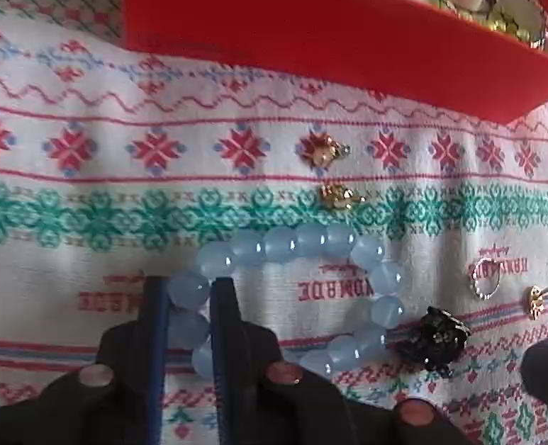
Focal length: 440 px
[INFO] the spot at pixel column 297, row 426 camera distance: 7.1 centimeters
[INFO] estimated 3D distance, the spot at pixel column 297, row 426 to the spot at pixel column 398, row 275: 9.2 centimeters
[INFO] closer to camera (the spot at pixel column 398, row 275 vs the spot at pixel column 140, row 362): the spot at pixel column 140, row 362
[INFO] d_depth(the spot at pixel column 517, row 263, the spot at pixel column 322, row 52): 2.6 centimeters
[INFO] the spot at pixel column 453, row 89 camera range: 16.2 centimeters
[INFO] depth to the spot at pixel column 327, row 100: 16.1 centimeters
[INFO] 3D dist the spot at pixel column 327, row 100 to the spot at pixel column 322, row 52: 2.1 centimeters
